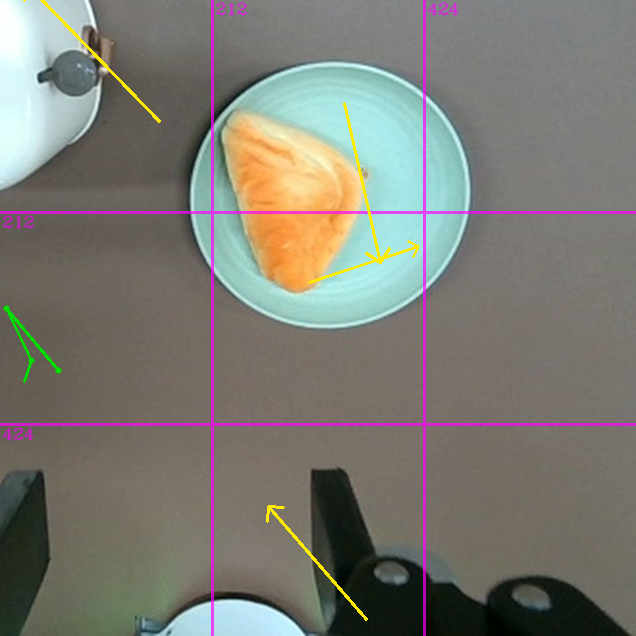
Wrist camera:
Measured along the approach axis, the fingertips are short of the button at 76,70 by 26 cm.
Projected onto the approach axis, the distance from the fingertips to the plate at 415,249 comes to 40 cm.
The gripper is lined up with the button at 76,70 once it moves 7 cm to the left and 11 cm up.
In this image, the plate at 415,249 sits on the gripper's right.
